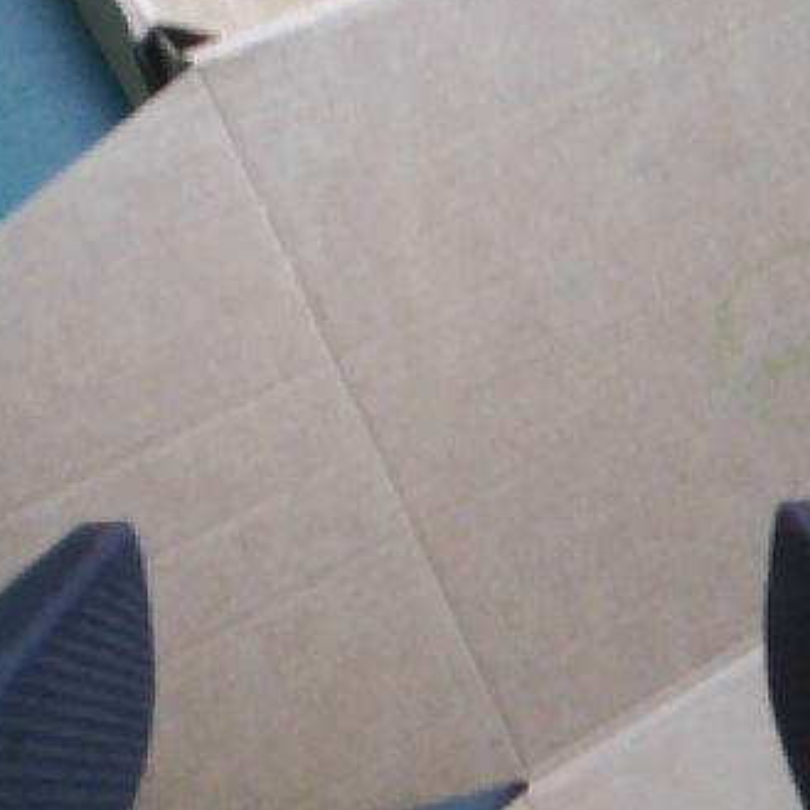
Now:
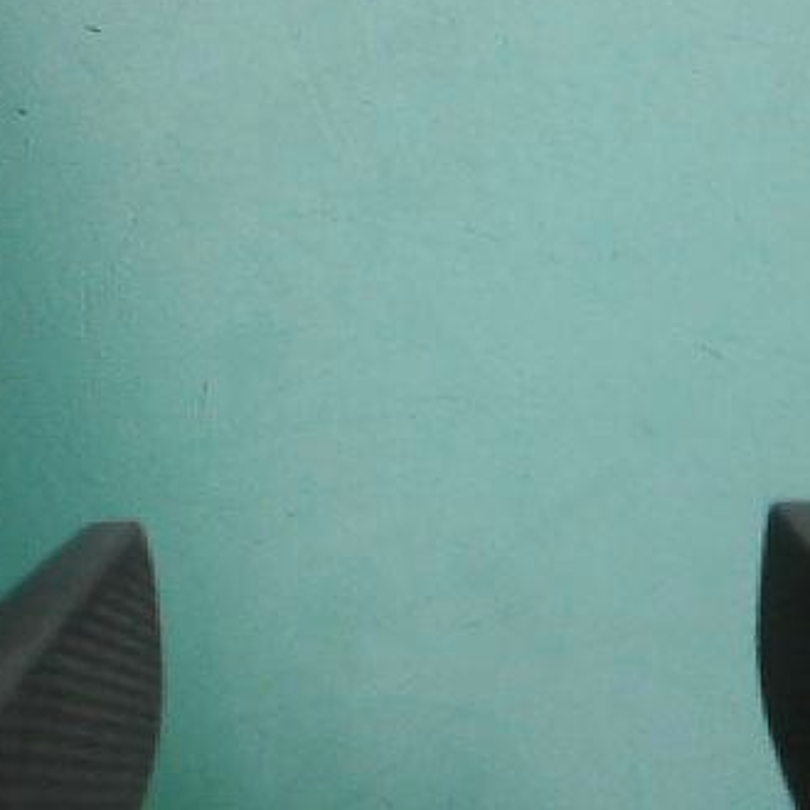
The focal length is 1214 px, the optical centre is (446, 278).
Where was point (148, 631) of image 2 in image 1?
on the gripper
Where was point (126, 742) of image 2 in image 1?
on the gripper
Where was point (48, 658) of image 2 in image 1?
on the gripper
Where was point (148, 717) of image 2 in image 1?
on the gripper
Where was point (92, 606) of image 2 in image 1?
on the gripper
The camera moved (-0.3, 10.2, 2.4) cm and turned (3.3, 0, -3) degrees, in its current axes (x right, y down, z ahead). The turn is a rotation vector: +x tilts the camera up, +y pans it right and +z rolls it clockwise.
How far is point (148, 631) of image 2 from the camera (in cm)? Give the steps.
In image 1: it moves with the camera, so can't triangulate
Depth by eye ≈ 11.5 cm
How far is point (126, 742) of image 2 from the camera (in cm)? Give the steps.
In image 1: it moves with the camera, so can't triangulate
Depth by eye ≈ 10.9 cm
